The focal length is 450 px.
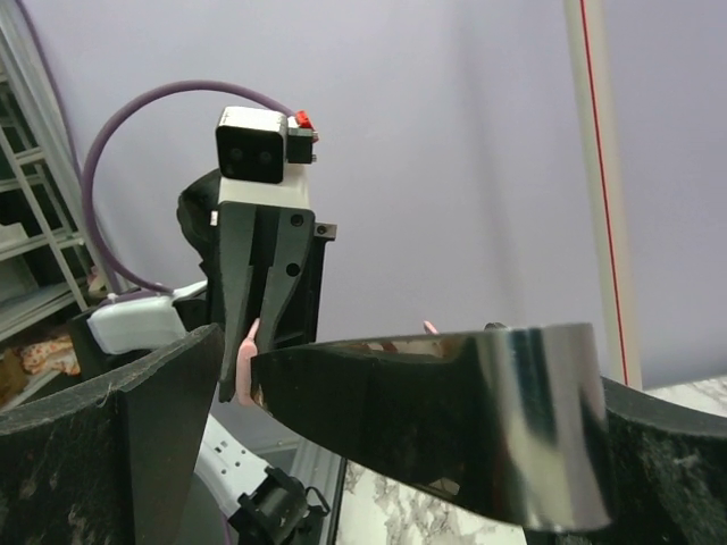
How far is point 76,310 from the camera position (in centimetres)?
249.9

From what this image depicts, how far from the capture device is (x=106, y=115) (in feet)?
2.271

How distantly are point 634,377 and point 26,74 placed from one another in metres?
0.891

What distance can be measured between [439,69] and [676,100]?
341 millimetres

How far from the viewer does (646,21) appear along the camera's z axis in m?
0.595

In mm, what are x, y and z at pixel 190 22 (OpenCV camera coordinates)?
(-257, -368, 639)

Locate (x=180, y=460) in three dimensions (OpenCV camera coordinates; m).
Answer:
(-0.051, 0.050, 0.120)

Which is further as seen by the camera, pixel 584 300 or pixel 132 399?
pixel 584 300

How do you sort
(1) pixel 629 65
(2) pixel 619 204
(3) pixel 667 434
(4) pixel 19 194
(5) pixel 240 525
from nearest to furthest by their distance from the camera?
(3) pixel 667 434
(2) pixel 619 204
(5) pixel 240 525
(1) pixel 629 65
(4) pixel 19 194

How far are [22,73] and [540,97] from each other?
768 mm

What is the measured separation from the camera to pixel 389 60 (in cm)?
63.5

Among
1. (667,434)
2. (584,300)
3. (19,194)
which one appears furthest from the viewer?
(19,194)

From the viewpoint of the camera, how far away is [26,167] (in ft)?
7.471

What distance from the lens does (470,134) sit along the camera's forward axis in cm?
65.9

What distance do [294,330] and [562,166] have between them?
0.554 meters

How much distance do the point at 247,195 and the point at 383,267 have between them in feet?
1.525

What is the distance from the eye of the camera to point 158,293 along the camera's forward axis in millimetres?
475

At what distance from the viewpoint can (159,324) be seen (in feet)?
1.471

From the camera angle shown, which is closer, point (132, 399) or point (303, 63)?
point (132, 399)

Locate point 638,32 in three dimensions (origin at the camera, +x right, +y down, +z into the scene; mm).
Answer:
(372, -333, 601)

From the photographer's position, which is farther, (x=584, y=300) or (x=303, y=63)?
(x=584, y=300)

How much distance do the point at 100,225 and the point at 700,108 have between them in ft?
3.133

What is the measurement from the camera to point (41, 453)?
71 millimetres
